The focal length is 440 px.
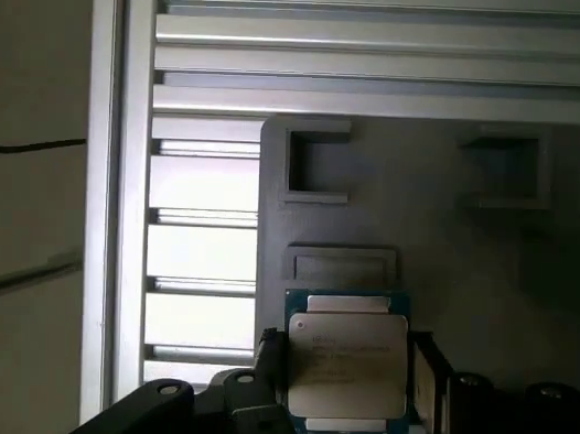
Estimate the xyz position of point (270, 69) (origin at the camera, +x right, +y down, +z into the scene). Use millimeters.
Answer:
(-11, -83, 247)

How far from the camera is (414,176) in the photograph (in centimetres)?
23.6

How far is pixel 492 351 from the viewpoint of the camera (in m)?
0.236

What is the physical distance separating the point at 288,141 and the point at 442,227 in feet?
0.326

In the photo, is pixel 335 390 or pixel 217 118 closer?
pixel 335 390

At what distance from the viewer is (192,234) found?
0.829ft

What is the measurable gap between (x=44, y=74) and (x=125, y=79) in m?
1.032

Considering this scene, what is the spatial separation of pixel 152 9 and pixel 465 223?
8.42 inches

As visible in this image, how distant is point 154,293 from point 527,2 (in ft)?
0.880

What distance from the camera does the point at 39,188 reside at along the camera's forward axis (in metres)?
1.113

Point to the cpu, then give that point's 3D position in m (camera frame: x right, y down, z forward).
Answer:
[347,370], at (0.021, 0.055, 0.154)

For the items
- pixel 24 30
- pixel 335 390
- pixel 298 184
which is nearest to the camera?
pixel 335 390

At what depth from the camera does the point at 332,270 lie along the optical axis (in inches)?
9.07

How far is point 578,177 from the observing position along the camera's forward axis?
9.07 inches

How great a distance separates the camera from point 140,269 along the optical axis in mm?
256

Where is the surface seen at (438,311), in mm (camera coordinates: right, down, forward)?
(82, 52, 238)

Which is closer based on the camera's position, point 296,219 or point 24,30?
point 296,219

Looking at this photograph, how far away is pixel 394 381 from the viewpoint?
6.01 inches
